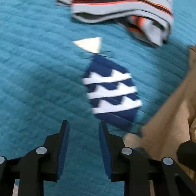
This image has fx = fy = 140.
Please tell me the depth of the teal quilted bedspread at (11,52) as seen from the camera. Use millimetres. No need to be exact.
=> 170 mm.
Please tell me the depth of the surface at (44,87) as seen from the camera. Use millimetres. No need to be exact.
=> 167 mm.
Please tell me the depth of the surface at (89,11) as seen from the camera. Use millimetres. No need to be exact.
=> 167 mm.
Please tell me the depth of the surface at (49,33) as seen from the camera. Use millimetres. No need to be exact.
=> 182 mm.
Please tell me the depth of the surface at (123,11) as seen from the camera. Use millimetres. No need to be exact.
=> 164 mm.
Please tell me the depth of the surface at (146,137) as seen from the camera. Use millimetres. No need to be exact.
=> 165 mm.
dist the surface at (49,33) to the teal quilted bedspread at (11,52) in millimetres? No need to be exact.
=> 65 mm.
